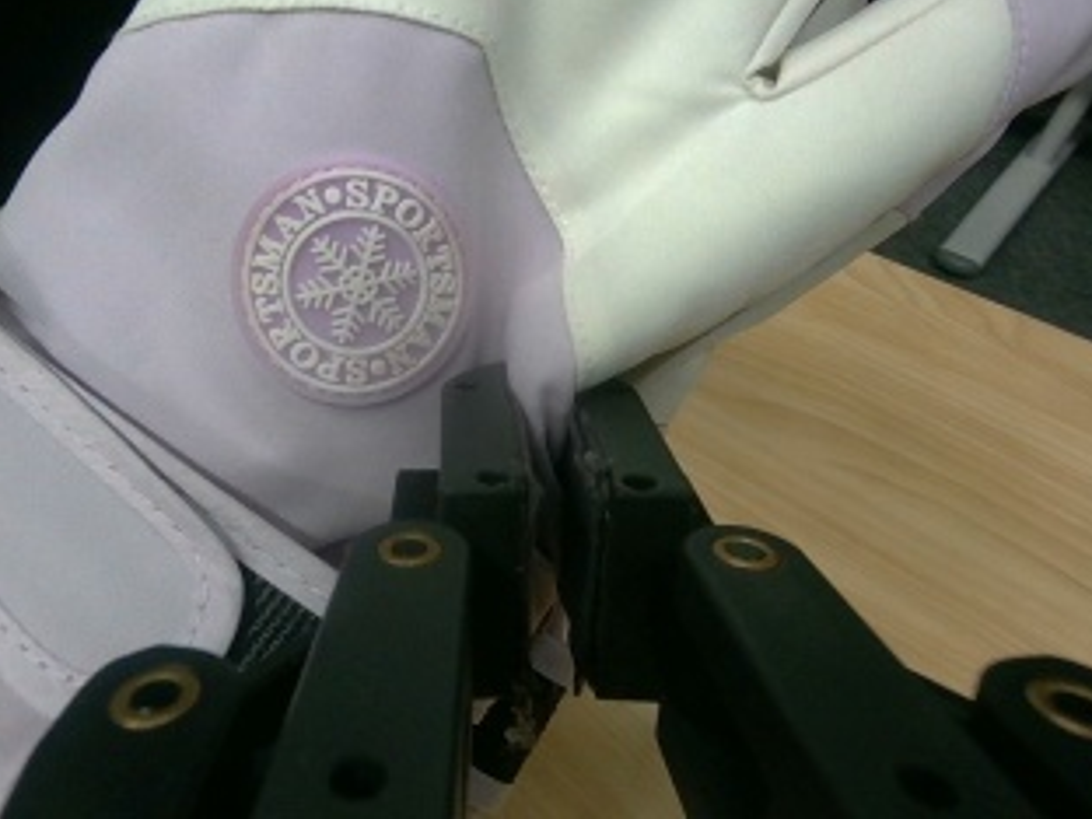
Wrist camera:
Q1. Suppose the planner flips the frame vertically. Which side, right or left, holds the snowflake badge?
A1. Left

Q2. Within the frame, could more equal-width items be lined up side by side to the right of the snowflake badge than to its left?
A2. Yes

